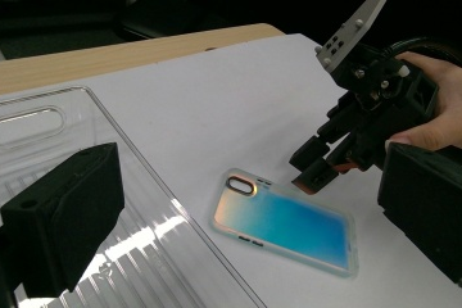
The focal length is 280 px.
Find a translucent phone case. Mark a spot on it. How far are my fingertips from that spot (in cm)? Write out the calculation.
Where the fingertips would meet: pixel (258, 170), depth ~ 11.2 cm
Translucent phone case: pixel (270, 216), depth ~ 27.8 cm
Forward = object depth - fingertip depth = 27.8 - 11.2 = 16.6 cm
Right of the fingertips ~ 2.7 cm
Down from the fingertips ~ 5.6 cm
Distance = sqrt(forward**2 + right**2 + down**2) = sqrt(16.6**2 + 2.7**2 + 5.6**2) = 17.7 cm
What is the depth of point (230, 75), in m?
0.444
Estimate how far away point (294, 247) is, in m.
0.262
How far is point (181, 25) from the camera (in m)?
0.988
